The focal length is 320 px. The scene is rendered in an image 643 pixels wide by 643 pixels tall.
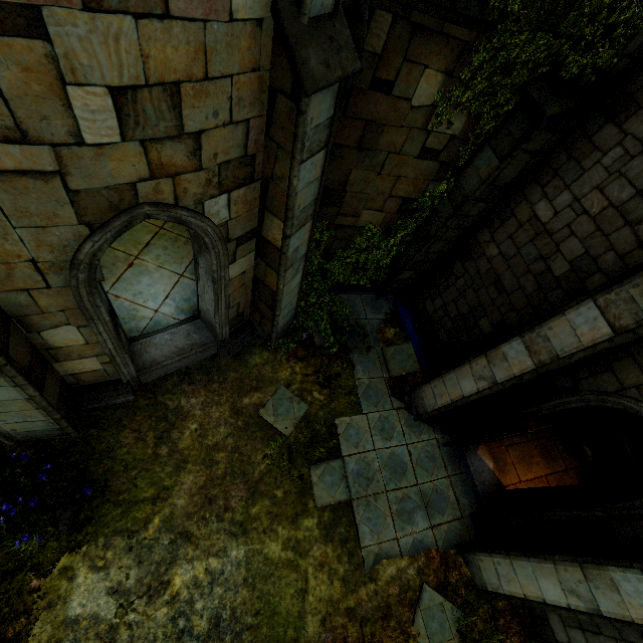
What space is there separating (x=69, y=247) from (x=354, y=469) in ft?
19.7

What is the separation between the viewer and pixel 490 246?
6711 millimetres

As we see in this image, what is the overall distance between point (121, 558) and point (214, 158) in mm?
5996

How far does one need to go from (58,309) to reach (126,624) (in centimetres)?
459

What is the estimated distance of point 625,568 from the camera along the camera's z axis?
4.06m

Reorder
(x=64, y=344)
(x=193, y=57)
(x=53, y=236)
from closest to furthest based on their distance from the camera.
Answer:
(x=193, y=57), (x=53, y=236), (x=64, y=344)

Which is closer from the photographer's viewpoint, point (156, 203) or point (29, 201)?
point (29, 201)

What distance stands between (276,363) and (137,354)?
2828 mm

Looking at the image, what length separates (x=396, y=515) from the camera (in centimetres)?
641

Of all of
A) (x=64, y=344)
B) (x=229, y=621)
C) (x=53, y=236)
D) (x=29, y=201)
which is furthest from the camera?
(x=229, y=621)

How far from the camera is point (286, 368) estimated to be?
7.36 meters

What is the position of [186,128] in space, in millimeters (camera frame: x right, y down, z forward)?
(-1331, -1905, 3166)

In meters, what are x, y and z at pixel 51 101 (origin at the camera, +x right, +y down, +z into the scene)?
(-2.06, -1.68, 2.45)

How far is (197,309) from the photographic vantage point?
676cm

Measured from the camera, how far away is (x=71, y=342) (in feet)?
15.5

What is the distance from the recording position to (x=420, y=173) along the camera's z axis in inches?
257

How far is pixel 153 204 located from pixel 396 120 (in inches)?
169

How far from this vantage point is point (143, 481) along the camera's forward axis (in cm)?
563

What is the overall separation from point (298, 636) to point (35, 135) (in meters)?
7.29

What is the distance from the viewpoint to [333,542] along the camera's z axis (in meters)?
5.99

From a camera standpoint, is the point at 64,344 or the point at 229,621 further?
the point at 229,621

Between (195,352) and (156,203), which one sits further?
(195,352)

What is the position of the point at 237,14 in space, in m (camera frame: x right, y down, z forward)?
(-0.73, -2.68, 2.80)
